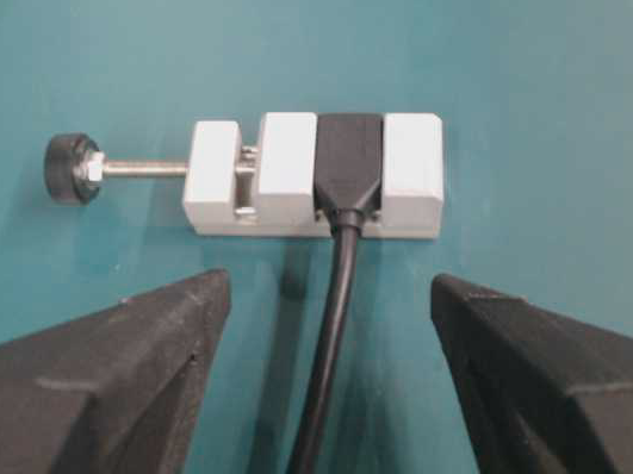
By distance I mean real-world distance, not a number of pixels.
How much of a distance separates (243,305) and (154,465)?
7.0cm

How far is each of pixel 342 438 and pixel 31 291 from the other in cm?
8.6

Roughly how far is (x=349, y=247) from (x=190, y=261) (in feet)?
0.15

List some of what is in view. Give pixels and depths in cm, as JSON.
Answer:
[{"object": "black knob", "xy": [72, 168], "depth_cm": 17.9}]

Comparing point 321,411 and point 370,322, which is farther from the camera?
point 370,322

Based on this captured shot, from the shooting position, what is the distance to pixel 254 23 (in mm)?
227

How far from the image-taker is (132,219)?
0.644 feet

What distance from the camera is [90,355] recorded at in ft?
0.29

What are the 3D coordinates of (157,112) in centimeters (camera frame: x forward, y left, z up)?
(21.3, 4.5, 3.5)

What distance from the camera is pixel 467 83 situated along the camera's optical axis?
0.21 metres

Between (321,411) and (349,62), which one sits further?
(349,62)

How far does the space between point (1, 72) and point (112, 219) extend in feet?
0.22

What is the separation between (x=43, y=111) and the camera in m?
0.22

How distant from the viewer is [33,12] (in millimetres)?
235

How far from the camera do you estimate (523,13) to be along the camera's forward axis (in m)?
0.22

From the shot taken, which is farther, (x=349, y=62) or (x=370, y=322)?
(x=349, y=62)

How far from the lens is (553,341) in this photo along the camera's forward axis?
9.7 centimetres

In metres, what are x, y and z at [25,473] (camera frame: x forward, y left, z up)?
(0.065, 0.025, -0.021)
